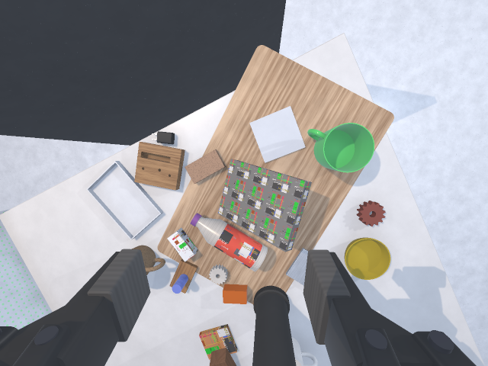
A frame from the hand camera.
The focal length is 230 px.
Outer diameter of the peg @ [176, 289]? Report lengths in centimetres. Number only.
2
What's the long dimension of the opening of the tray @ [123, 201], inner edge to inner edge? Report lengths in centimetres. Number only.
17
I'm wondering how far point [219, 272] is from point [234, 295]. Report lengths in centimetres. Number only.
7
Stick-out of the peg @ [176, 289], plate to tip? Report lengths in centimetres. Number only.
5
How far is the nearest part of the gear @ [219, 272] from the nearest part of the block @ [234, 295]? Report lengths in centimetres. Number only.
1
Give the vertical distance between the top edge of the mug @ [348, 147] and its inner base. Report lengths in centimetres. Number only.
9
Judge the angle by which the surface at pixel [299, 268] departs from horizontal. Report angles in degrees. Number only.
0
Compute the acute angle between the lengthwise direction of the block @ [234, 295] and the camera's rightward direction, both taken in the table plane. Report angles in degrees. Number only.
1
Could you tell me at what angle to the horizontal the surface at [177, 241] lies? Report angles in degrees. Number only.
1
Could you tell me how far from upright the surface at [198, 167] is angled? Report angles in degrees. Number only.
90
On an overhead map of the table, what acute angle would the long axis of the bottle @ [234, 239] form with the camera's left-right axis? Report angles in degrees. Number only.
31
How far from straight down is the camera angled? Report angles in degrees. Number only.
9
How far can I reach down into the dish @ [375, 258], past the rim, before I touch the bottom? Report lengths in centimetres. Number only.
2
